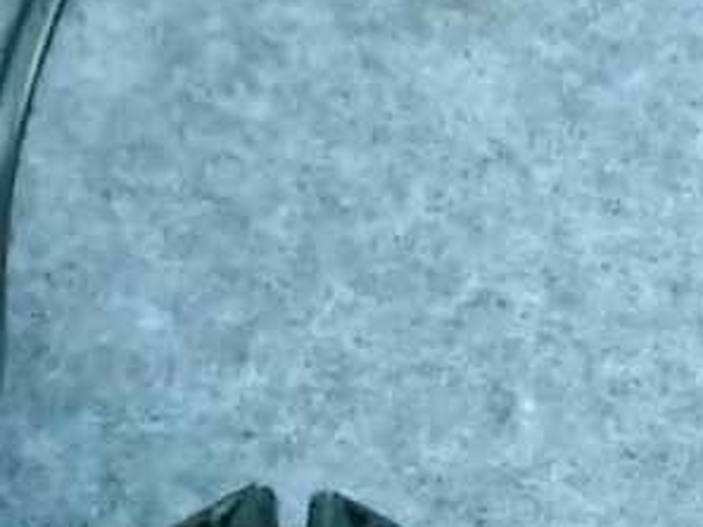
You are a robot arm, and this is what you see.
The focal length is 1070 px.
| lens-to-surface at (328, 418) distance (mm) | 147 |
| lens-to-surface at (673, 300) distance (mm) | 159 |
| lens-to-surface at (165, 483) distance (mm) | 141 |
| lens-to-surface at (212, 373) distance (mm) | 146 |
| lens-to-surface at (305, 91) distance (mm) | 161 |
| lens-to-surface at (191, 176) distance (mm) | 154 |
